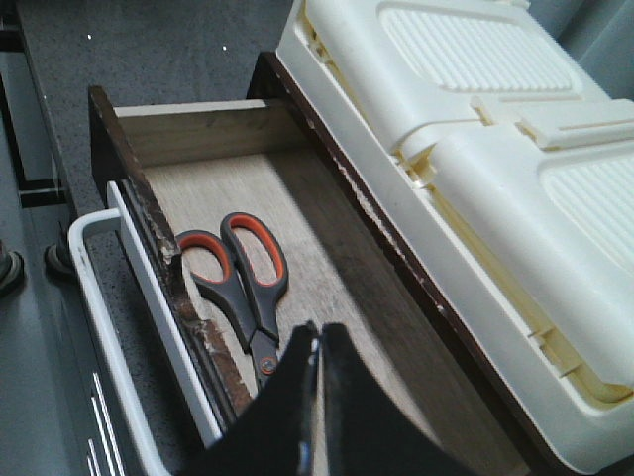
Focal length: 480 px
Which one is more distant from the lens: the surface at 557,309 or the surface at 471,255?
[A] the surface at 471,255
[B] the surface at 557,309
A
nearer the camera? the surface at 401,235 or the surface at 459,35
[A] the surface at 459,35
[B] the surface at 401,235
B
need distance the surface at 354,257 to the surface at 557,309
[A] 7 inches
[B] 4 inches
A
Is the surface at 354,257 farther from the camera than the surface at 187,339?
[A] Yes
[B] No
A
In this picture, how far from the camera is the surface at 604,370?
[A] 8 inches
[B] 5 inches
A
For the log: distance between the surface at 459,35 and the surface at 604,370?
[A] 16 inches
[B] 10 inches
B
